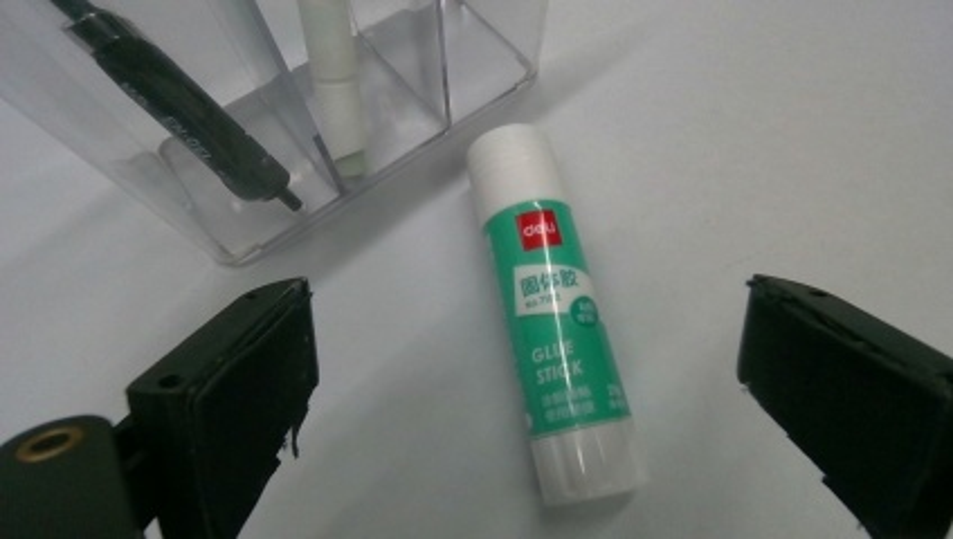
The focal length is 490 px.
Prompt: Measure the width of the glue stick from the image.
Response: 0.9 inches

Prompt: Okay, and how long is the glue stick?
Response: 3.8 inches

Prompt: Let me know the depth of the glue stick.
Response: 4.5 inches

